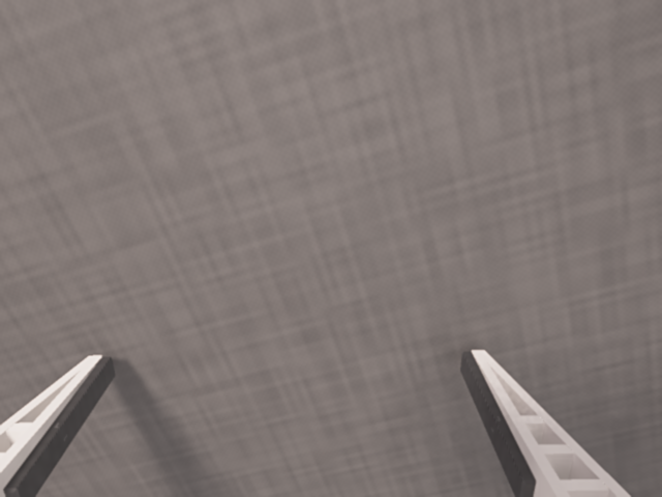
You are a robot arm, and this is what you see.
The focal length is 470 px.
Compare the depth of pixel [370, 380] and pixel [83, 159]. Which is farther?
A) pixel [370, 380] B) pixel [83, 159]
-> A
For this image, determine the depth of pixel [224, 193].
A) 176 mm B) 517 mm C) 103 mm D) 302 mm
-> C
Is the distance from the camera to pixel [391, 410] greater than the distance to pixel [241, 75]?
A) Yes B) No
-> A
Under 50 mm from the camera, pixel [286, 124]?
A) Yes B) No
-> B
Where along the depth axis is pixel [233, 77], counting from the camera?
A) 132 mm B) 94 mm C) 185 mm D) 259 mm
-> B
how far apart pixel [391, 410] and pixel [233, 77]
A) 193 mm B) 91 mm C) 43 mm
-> B
